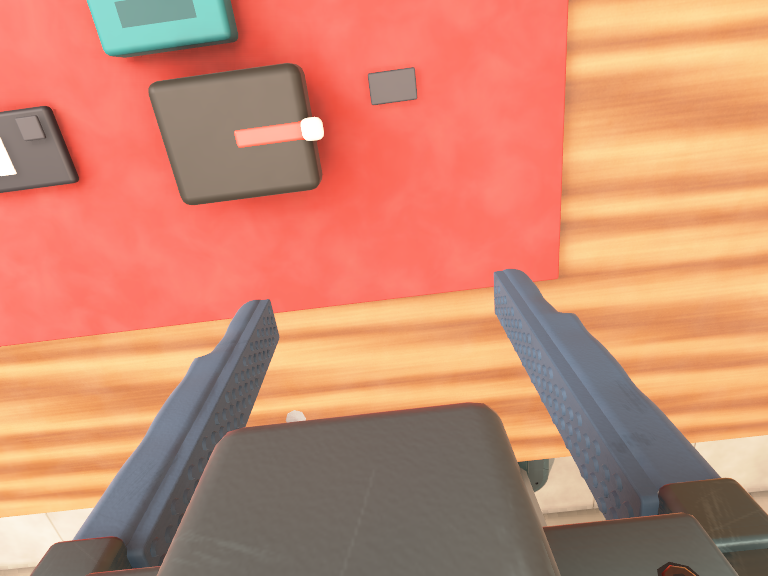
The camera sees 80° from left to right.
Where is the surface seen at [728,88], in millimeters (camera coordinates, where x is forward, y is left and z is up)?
(380, -287, 166)

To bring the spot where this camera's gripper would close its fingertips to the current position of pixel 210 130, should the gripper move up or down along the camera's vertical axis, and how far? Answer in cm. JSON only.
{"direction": "up", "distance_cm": 12.0}

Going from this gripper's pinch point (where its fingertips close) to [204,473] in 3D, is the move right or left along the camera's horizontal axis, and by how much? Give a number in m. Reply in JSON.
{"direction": "left", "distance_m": 0.018}

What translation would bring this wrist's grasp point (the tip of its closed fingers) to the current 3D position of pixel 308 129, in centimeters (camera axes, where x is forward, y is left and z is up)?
(15.7, 5.4, 12.0)

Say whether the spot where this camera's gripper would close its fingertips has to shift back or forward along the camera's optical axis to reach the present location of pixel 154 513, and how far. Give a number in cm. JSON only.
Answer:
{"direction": "back", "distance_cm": 8.7}

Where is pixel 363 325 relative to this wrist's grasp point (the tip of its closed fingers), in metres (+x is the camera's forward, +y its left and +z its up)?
(0.298, 0.021, -0.032)

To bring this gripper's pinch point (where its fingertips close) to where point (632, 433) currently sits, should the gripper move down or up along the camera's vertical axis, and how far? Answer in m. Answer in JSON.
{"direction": "down", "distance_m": 0.020}

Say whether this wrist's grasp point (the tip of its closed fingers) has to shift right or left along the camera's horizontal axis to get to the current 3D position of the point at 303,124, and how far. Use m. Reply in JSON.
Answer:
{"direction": "left", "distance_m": 0.057}

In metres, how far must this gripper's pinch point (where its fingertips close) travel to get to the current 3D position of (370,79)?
0.26

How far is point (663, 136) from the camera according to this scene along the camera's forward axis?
15.54 inches

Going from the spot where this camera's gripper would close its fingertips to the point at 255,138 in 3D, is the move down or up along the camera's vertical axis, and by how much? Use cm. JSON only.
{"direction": "up", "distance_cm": 11.5}

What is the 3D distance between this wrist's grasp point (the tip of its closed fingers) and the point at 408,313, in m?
0.29

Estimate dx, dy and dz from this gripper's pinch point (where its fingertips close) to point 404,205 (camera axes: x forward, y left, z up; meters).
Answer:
(0.240, -0.019, 0.080)

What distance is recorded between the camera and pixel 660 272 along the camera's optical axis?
448 mm

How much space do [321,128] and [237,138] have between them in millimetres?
62

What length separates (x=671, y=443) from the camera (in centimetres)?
8.1

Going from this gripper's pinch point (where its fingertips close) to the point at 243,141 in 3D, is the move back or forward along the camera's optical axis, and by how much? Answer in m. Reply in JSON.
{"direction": "forward", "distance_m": 0.163}

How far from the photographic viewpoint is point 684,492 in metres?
0.07
